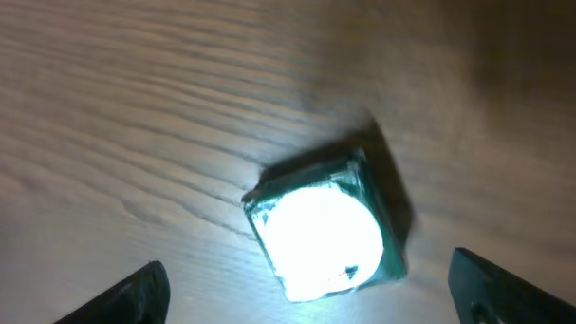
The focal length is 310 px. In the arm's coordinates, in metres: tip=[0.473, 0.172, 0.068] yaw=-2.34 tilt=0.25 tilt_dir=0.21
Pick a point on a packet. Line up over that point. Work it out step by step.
Packet: at (323, 228)
Where the gripper would land: (323, 216)
Error right in the image ≈ -0.001 m
Error up in the image ≈ -0.006 m
Image right, in the arm's axes = (cos(yaw), sin(yaw)) = (cos(-2.34), sin(-2.34)) = (-0.696, -0.718)
Image up, in the arm's axes = (-sin(yaw), cos(yaw)) = (0.718, -0.696)
Move = error right × image right + error up × image up = -0.001 × (-0.696, -0.718) + (-0.006) × (0.718, -0.696) = (-0.004, 0.005) m
New position = tip + move = (0.473, 0.172) + (-0.004, 0.005) = (0.469, 0.177) m
Distance to move = √((-0.004)² + 0.005²) = 0.006 m
Lined up before the move (within 0.02 m)? 0.006 < 0.02, so yes
